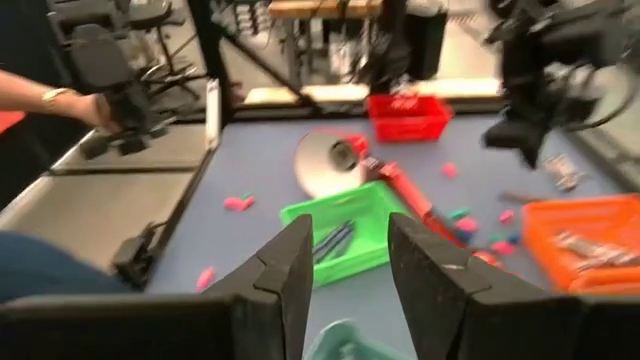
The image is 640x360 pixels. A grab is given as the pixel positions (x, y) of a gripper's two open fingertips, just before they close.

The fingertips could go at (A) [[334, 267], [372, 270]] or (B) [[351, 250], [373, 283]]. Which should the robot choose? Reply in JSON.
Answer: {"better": "B", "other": "finger_hits_object"}

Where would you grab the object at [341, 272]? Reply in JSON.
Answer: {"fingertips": [[314, 278], [384, 269]]}

